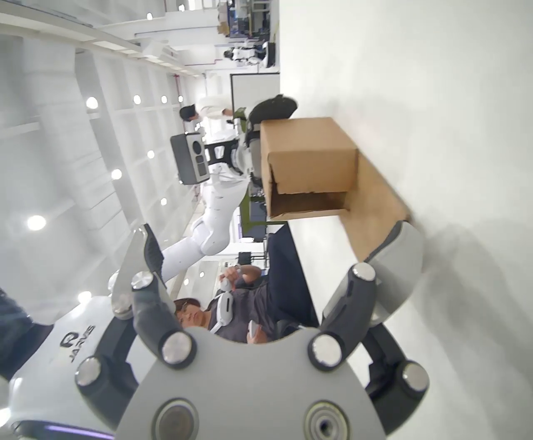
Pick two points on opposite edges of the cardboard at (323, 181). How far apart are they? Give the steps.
True size ≈ 9.3 cm
Opposite edges: (281, 220), (358, 149)
Size in pixels = √((358 - 281)² + (220 - 149)²) = 105 px
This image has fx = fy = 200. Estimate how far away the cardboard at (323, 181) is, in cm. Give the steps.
Distance from the camera = focal length × true size / size in pixels = 200 × 9.3 / 105 = 17.7 cm
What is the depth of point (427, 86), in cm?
8.8
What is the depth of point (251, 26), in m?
4.407
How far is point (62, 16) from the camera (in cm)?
302.2
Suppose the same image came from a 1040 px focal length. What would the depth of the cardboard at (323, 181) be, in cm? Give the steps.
Distance from the camera = focal length × true size / size in pixels = 1040 × 9.3 / 105 = 92.1 cm
